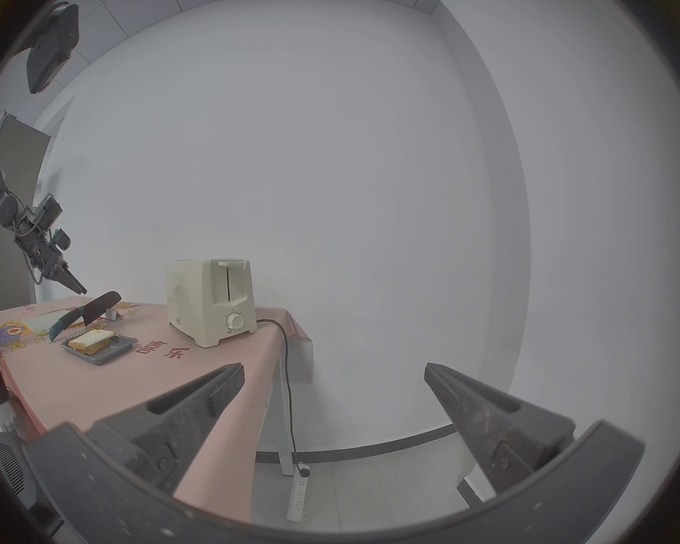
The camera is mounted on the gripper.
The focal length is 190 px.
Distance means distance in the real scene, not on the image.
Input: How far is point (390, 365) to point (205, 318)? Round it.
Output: Taking depth into account, point (390, 365) and point (205, 318) are 66 cm apart.
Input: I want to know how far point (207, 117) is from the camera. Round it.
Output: Relative to the camera, point (207, 117) sits at a depth of 54 cm.
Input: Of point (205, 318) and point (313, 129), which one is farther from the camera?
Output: Comparing point (205, 318) and point (313, 129), the more distant object is point (313, 129).
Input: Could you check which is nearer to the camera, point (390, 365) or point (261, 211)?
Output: Between point (390, 365) and point (261, 211), the one that comes first in depth is point (261, 211).
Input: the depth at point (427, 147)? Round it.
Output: The distance between the lens and point (427, 147) is 69 cm.
